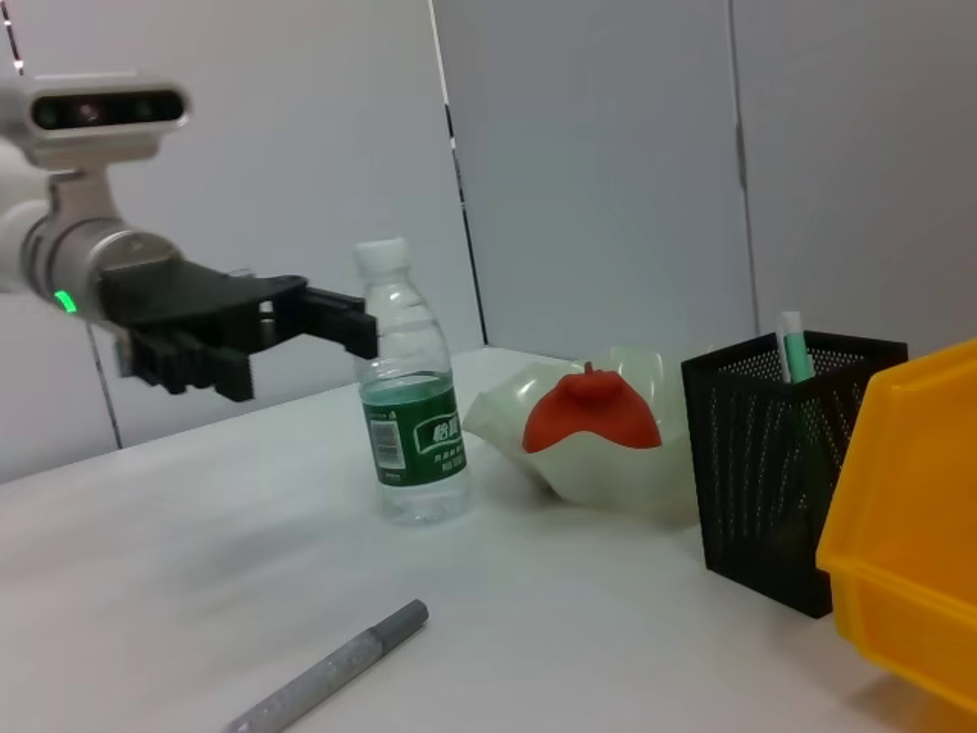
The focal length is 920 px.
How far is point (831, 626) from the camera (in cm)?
40.4
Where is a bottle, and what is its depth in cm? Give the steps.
Position in the image: (405, 385)
Opposite edges: (382, 241), (429, 523)
Size in the image = sqrt((429 - 382)**2 + (523 - 241)**2) = 286 px
True size ~ 17.6 cm
Distance from the camera = focal length * true size / size in the image = 920 * 17.6 / 286 = 56.6 cm
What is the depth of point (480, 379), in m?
0.924
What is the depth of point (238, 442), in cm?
83.9
